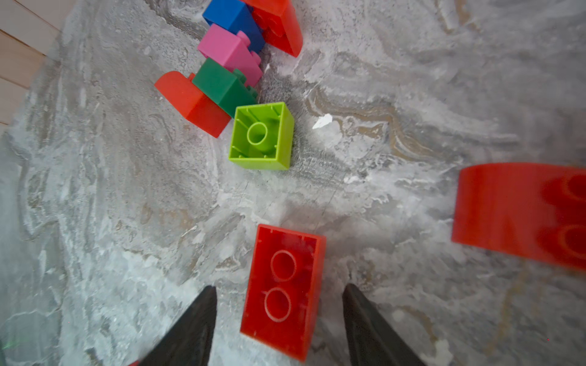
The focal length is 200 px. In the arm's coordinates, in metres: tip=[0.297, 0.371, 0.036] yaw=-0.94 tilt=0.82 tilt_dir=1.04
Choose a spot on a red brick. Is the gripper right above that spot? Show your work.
Red brick: at (283, 291)
Where the gripper would land: (283, 297)
Offset right in the picture: about 0.001 m
Offset up in the picture: about 0.003 m
Picture right, in the arm's axes = (cos(yaw), sin(yaw)) = (cos(-0.94), sin(-0.94)) = (0.590, -0.808)
Picture up, in the arm's axes = (-sin(yaw), cos(yaw)) = (0.808, 0.590)
Move = offset right * picture right + offset up * picture up = 0.001 * (0.590, -0.808) + 0.003 * (0.808, 0.590) = (0.003, 0.001) m
Goal = tip + move = (0.297, 0.371) + (0.003, 0.001) = (0.300, 0.372) m
Distance to move = sqrt(0.003^2 + 0.001^2) = 0.003 m
Lined up (within 0.02 m)? 0.003 < 0.02, so yes
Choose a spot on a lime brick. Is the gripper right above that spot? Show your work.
Lime brick: at (261, 136)
Where the gripper would land: (283, 297)
Offset right in the picture: about -0.015 m
Offset up in the picture: about 0.081 m
Picture right, in the arm's axes = (cos(yaw), sin(yaw)) = (cos(-0.94), sin(-0.94)) = (0.590, -0.808)
Picture up, in the arm's axes = (-sin(yaw), cos(yaw)) = (0.808, 0.590)
Move = offset right * picture right + offset up * picture up = -0.015 * (0.590, -0.808) + 0.081 * (0.808, 0.590) = (0.057, 0.060) m
Goal = tip + move = (0.297, 0.371) + (0.057, 0.060) = (0.354, 0.431) m
Distance to move = sqrt(0.057^2 + 0.060^2) = 0.083 m
Lined up (within 0.02 m)? 0.083 >= 0.02, so no
